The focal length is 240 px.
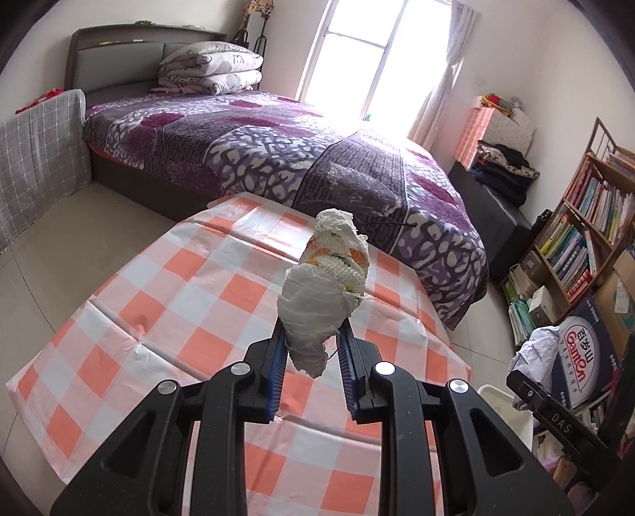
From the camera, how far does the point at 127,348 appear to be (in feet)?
0.764

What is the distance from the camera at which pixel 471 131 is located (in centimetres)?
164.7

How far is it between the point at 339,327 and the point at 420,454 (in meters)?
0.066

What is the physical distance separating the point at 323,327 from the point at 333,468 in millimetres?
239

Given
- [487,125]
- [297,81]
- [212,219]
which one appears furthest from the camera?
[297,81]

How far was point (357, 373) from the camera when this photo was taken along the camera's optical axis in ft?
0.249

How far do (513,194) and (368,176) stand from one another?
1550mm

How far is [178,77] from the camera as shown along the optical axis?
3.578 feet

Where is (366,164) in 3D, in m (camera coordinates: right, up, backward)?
(0.160, 0.294, -0.679)

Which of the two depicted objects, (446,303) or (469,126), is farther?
(469,126)

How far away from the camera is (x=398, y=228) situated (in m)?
0.551

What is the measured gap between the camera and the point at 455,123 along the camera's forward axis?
5.971 feet

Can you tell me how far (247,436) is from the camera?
216mm

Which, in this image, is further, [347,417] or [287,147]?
[287,147]

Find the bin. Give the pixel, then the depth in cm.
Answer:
[500,397], 60.5 cm

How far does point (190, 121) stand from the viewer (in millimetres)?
645

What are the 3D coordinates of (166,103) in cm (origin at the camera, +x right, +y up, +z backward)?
(-74.0, 80.3, -87.3)

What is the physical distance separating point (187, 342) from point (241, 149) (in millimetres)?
500
